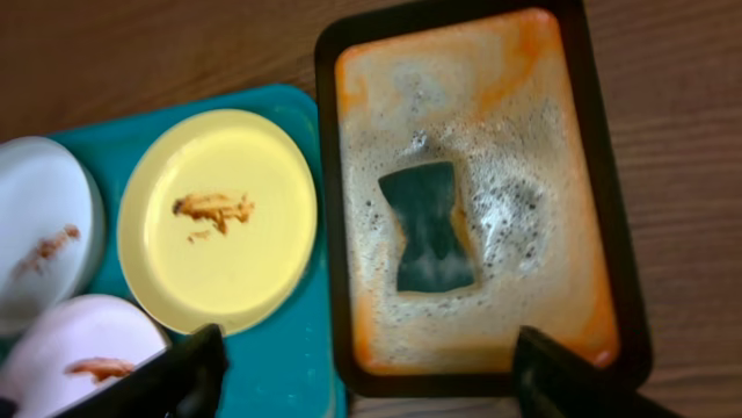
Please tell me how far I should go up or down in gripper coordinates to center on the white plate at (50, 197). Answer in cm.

It's 7.7 cm down.

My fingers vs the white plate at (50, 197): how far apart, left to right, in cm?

From here, 32.5 cm left.

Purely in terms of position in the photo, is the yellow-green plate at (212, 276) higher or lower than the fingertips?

The yellow-green plate at (212, 276) is higher in the photo.

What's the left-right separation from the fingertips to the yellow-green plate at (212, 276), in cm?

I'd say 13.4 cm left.

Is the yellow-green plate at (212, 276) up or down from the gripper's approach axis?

It's down.

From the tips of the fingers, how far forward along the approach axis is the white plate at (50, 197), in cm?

The white plate at (50, 197): 27.5 cm.

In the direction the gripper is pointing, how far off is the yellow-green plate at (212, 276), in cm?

That'd be 19.4 cm.

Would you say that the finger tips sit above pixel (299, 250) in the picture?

No.

